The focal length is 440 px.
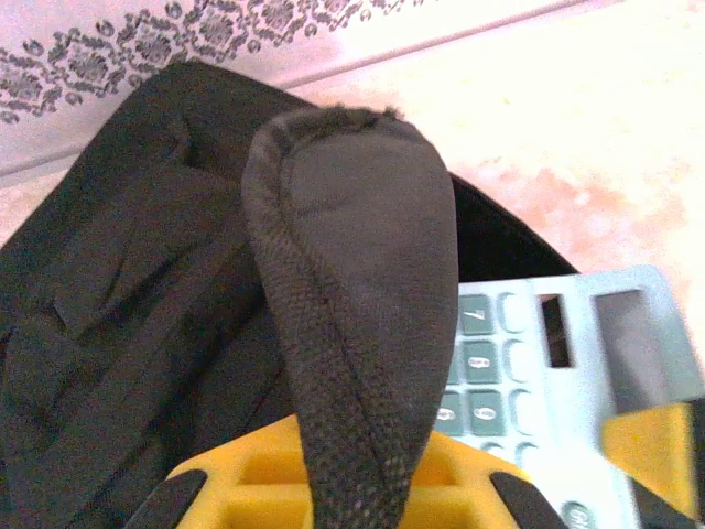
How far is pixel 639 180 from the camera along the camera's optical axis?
410 millimetres

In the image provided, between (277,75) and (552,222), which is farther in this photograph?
(277,75)

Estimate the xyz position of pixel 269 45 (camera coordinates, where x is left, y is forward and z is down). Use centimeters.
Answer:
(7.6, 43.3, -22.4)

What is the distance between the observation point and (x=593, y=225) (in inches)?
15.45

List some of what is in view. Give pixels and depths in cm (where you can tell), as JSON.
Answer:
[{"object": "calculator", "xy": [551, 365], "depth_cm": 18.5}, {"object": "bag", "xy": [111, 332]}]

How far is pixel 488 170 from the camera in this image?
41.7 cm

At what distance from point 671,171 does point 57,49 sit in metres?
0.567

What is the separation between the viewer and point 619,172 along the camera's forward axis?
0.413 m

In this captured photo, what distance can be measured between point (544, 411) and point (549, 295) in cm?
5.0

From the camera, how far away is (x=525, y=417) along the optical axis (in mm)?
180

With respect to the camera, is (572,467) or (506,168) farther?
(506,168)

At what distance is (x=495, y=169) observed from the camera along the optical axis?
41.7 centimetres

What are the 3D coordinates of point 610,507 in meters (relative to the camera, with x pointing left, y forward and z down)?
(-0.102, 0.165, 0.092)

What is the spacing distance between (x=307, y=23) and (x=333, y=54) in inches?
1.95

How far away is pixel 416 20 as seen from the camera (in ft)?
1.542

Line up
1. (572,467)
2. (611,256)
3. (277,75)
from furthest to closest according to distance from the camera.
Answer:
1. (277,75)
2. (611,256)
3. (572,467)

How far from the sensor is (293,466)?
7.2cm

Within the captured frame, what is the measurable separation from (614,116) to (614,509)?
409mm
